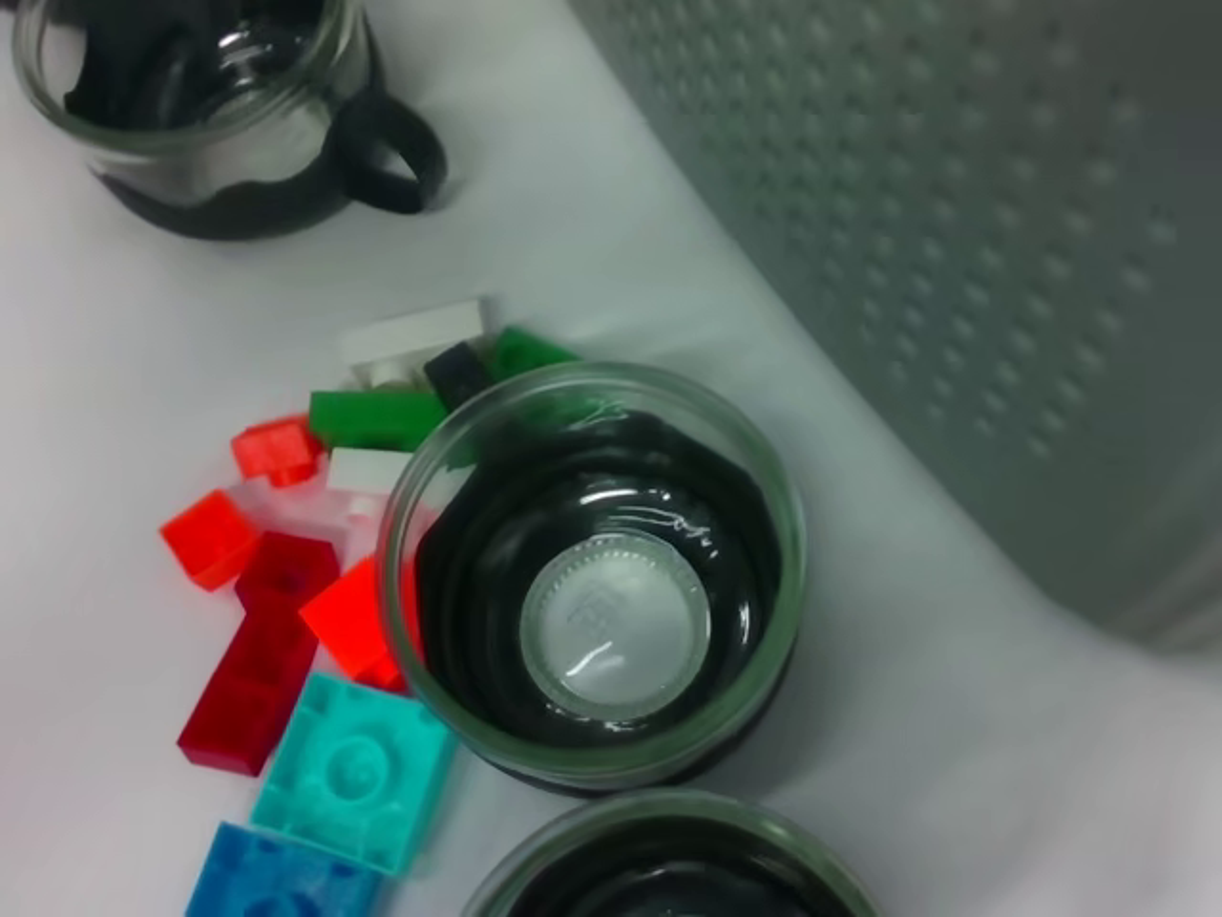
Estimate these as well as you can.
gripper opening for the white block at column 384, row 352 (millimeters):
12
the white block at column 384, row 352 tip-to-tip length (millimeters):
32
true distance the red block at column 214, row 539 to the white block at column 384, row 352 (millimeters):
54
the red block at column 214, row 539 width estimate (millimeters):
17
